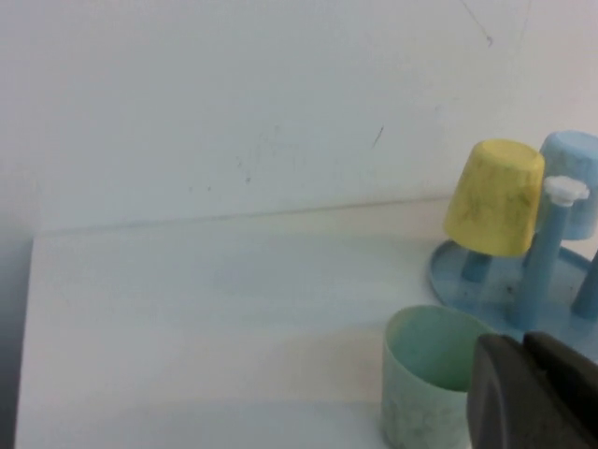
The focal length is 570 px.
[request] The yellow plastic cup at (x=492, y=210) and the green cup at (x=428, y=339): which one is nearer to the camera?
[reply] The green cup.
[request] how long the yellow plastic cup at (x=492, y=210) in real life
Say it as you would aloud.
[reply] Ten centimetres.
